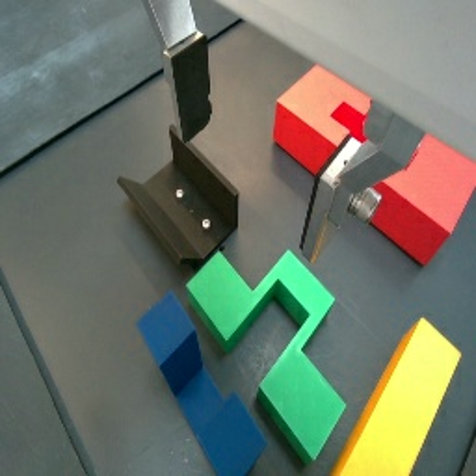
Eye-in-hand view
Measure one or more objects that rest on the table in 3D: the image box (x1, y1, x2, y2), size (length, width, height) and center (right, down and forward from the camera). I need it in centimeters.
green block: [188, 251, 346, 463]; [15.8, 10.2, 3.0]; [3.8, 6.6, 28.9] cm

